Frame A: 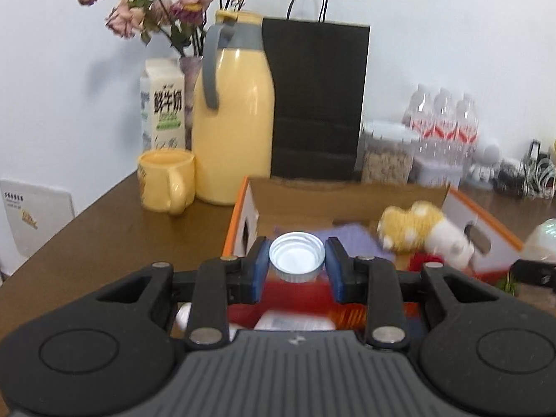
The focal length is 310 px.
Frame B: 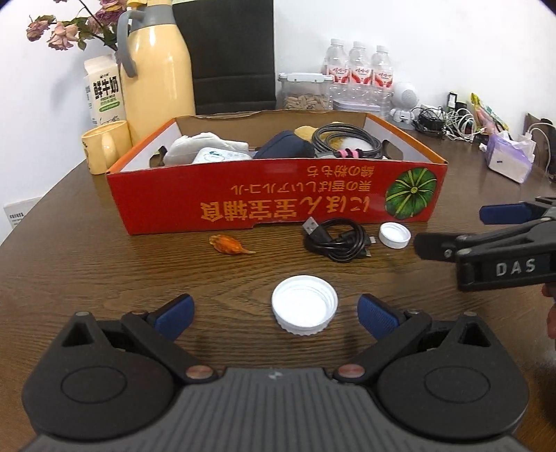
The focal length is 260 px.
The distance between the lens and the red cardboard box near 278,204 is 9 in.
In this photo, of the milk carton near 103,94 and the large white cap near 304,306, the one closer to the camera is the large white cap.
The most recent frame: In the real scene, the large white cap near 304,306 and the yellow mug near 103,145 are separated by 15 in, point to point.
